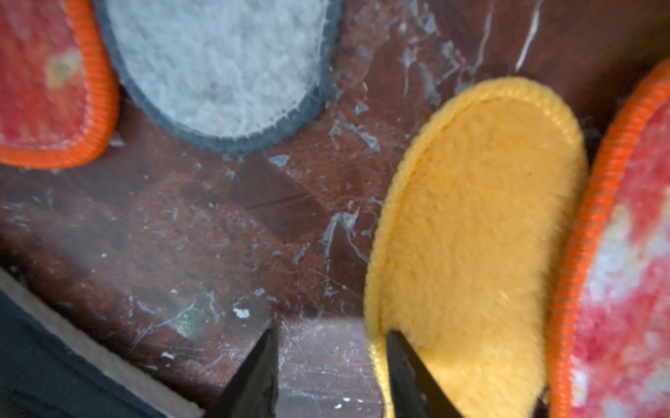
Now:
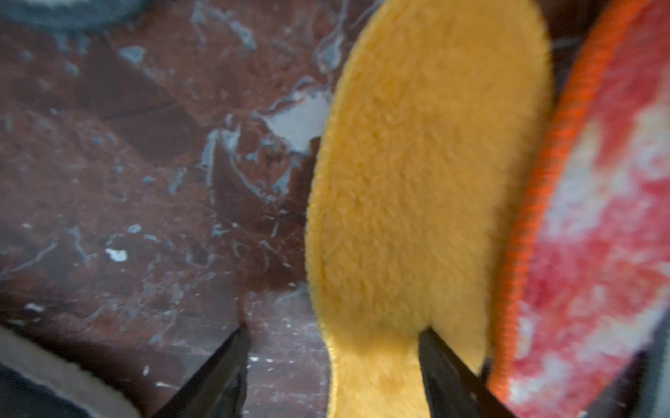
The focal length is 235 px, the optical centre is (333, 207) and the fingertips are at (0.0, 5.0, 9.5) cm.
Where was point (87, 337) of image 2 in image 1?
[206, 379]
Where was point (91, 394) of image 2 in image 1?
out of view
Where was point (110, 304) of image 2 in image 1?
[229, 353]
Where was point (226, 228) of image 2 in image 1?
[337, 290]
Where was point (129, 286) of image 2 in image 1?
[247, 338]
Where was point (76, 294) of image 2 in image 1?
[203, 345]
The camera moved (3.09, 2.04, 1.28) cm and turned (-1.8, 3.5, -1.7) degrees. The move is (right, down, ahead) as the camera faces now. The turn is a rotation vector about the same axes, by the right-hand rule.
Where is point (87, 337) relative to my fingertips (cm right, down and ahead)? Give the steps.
In image 1: (206, 379)
Lens distortion: small
Without the rotation = (206, 379) rotated by (1.8, -3.5, 1.7) degrees = (185, 370)
Shift in x = 185 − 87 = 98 px
Pixels from centre = 185 − 333 = -148 px
Depth = (focal length × move right − pixels from centre × move ahead) ÷ shift = (235 × 3.09 − (-148) × 1.28) ÷ 98 = (726.15 − (-189.44)) ÷ 98 = 915.59 ÷ 98 = 9.3 cm
Right of the camera ≈ -9.8 cm
Down from the camera ≈ 4.8 cm
Offset = (right, down, depth) − fingertips = (-9.8, 4.8, 9.3) − (0.0, 5.0, 9.5) = (-9.8, -0.2, -0.2) cm
Between the fingers? no
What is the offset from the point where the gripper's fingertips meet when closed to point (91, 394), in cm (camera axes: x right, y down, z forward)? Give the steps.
In image 1: out of view, so can't triangulate
Depth ≈ 9.1 cm
Right of the camera ≈ -9.4 cm
Down from the camera ≈ 6.8 cm
Offset = (right, down, depth) − fingertips = (-9.4, 6.8, 9.1) − (0.0, 5.0, 9.5) = (-9.4, 1.8, -0.4) cm
Between the fingers? no
